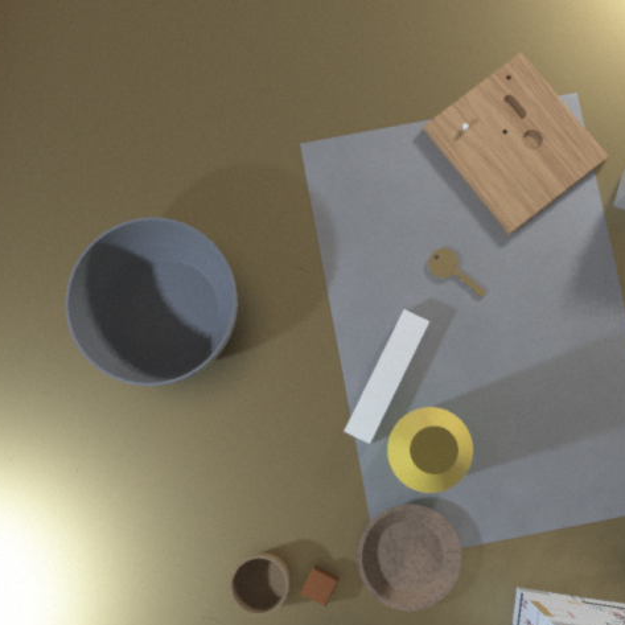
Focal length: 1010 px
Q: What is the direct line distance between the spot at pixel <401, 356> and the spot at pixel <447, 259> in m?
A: 0.089
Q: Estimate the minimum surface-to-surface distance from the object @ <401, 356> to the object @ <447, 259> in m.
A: 0.038
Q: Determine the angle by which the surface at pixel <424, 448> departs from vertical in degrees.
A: 90
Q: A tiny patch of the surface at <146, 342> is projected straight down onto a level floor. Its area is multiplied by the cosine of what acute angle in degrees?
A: 0
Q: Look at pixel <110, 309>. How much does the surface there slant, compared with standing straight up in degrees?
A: 35
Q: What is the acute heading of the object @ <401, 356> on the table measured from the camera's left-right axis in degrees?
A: 63
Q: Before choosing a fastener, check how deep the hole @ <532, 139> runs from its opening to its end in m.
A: 0.003
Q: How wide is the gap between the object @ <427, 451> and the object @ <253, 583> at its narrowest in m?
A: 0.109
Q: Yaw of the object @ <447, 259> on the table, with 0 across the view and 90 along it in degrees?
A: 39
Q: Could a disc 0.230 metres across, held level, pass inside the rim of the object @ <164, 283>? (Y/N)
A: N
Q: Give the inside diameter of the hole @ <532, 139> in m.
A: 0.017
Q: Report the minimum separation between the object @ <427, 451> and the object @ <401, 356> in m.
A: 0.011
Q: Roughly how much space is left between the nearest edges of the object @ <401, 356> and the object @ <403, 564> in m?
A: 0.051
